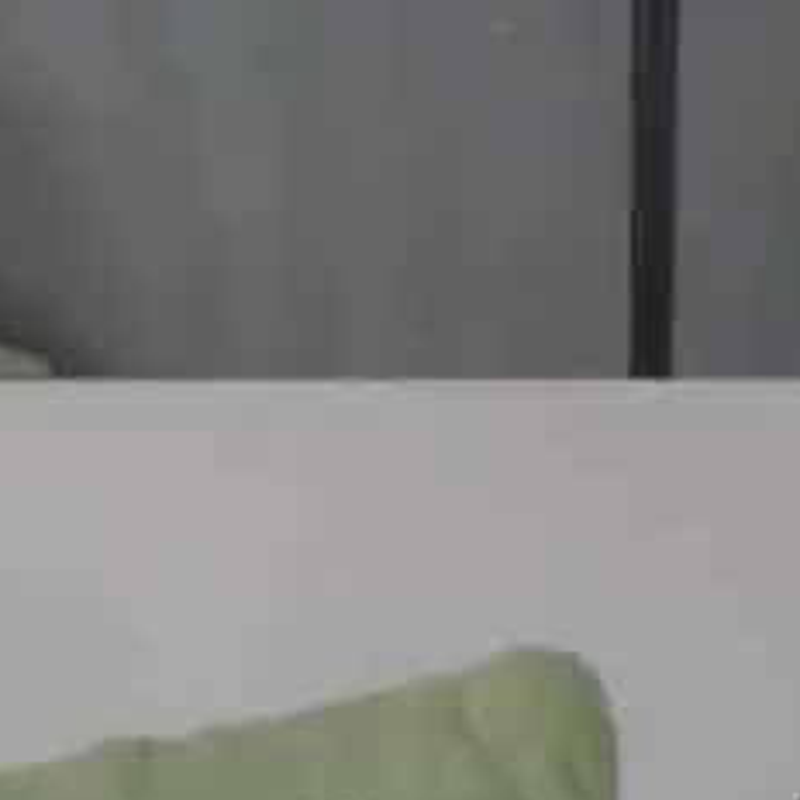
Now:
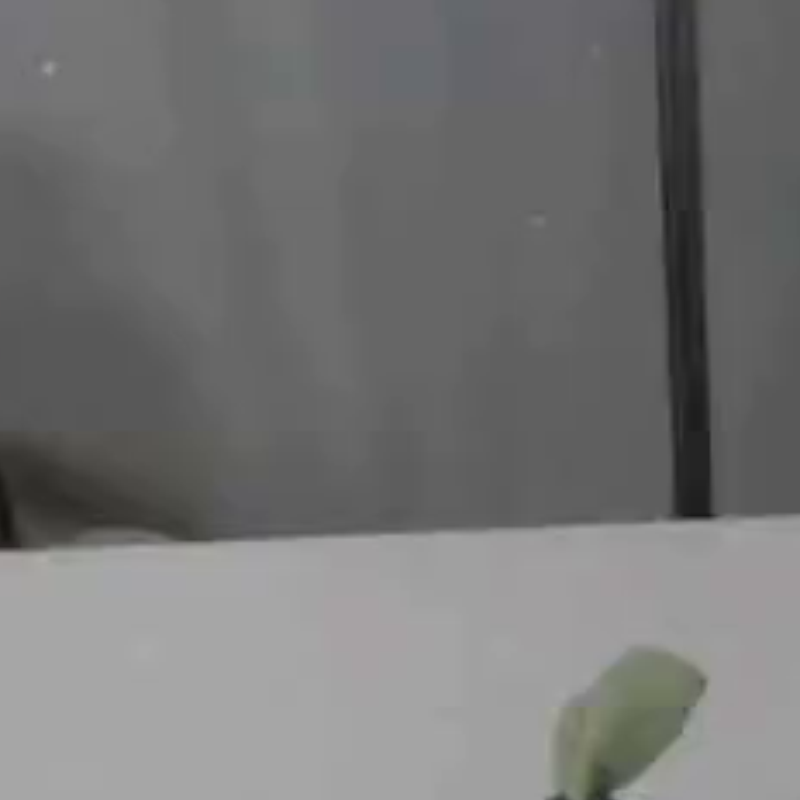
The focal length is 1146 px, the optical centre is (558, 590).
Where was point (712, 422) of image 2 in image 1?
[675, 250]
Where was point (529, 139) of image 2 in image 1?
out of view
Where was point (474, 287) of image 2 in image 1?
[406, 74]
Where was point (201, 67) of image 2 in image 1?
out of view
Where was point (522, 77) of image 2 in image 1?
out of view
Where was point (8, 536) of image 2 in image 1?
out of view
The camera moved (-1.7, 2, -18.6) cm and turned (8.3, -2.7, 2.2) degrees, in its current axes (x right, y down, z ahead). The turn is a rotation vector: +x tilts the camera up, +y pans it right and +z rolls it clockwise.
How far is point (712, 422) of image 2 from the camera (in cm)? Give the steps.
Match in image 1: (675, 250)
Lens distortion: small
Corrected for the turn = (675, 250) rotated by (-8.3, 2.7, -2.2) degrees = (716, 418)
Disparity in x = 716 - 712 = 4 px, too small to triangulate
Estimated depth ≈ 186.2 cm
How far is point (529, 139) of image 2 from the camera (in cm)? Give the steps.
Match in image 1: out of view, so can't triangulate
Estimated depth ≈ 169.7 cm
